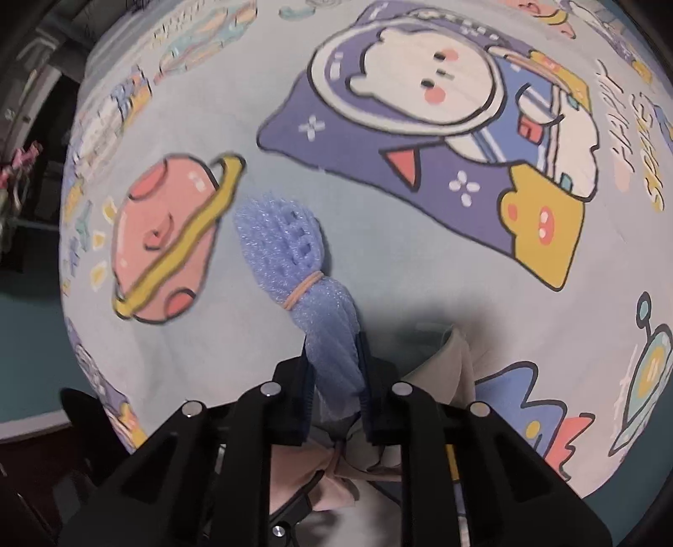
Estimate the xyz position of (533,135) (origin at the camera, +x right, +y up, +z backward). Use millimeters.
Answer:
(147, 103, -129)

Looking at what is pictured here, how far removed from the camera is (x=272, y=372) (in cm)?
15.3

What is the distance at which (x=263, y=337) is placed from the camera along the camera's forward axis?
156 mm

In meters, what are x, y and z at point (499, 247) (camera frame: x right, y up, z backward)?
(0.099, 0.016, -0.134)

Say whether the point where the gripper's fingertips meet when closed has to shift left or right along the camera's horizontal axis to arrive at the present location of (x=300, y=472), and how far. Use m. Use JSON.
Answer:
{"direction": "left", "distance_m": 0.021}

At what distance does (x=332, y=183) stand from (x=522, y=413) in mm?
200

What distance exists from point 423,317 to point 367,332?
0.033 m

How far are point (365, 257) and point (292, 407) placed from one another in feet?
0.318

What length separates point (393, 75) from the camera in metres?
0.155

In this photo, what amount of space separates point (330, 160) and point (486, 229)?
0.356 feet

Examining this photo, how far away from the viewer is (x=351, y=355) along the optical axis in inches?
4.27

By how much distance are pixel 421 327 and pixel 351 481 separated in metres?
0.121

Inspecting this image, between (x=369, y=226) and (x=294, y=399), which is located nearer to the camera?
(x=294, y=399)

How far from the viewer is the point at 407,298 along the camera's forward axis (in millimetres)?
143

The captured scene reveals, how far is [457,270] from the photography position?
13.9 centimetres

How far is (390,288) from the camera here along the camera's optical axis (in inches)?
5.73

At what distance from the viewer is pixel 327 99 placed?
0.164 metres

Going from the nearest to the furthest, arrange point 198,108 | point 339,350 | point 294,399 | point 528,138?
1. point 294,399
2. point 339,350
3. point 528,138
4. point 198,108

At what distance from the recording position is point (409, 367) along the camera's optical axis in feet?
0.459

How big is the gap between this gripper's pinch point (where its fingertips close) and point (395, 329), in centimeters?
3.6

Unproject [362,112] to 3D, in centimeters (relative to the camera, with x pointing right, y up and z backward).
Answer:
(1.9, 11.5, -15.7)

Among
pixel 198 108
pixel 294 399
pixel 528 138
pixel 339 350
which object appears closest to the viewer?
pixel 294 399

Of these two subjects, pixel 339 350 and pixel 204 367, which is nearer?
pixel 339 350

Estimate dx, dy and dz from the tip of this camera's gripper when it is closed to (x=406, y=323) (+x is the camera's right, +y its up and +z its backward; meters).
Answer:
(0.039, 0.008, -0.013)

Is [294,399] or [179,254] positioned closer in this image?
[294,399]

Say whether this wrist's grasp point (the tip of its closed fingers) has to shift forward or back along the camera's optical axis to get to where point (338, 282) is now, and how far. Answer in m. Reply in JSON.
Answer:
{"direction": "forward", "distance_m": 0.021}
